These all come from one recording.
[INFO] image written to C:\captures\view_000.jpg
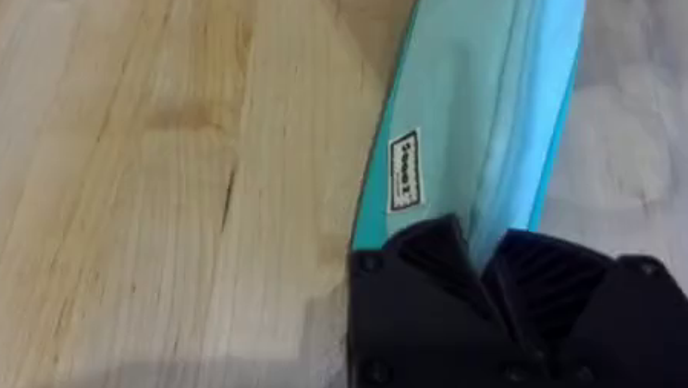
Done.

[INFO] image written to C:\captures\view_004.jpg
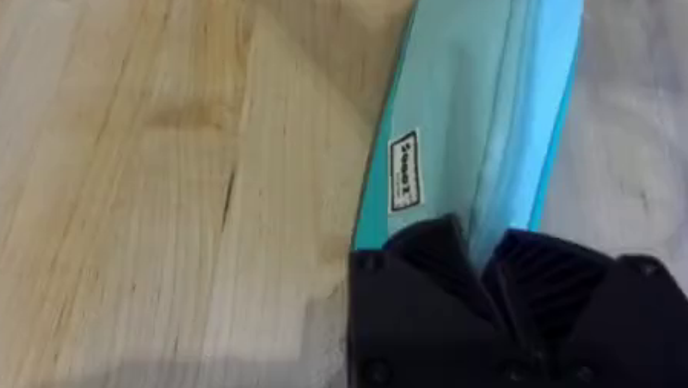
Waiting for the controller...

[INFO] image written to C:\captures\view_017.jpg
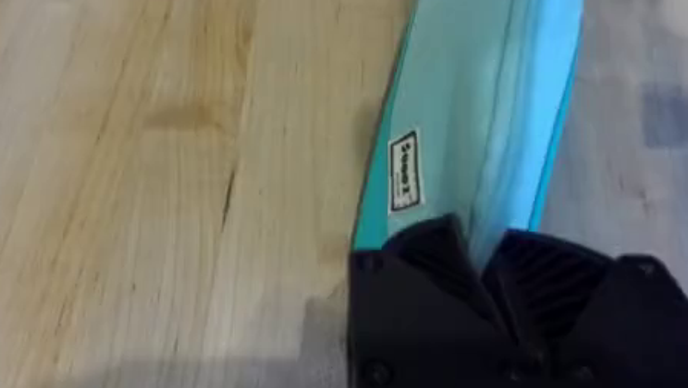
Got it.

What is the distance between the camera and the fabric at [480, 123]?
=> Approximately 20.0cm.
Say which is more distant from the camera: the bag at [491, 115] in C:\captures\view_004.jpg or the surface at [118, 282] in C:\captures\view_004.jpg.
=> The surface at [118, 282] in C:\captures\view_004.jpg is farther.
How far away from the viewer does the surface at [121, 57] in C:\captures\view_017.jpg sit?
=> Around 28.7cm.
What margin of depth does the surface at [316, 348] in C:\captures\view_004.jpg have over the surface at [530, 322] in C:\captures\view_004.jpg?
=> 11.6cm, approximately.
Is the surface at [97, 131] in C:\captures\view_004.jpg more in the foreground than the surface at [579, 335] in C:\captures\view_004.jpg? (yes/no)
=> no
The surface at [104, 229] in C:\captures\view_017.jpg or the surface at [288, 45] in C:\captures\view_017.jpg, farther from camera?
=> The surface at [288, 45] in C:\captures\view_017.jpg, I'd say.
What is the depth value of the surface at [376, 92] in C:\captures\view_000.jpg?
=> Somewhere near 29.6cm.
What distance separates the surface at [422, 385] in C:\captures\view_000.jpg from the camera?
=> I'd say 10.0cm.
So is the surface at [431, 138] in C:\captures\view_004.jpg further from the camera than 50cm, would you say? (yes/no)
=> no
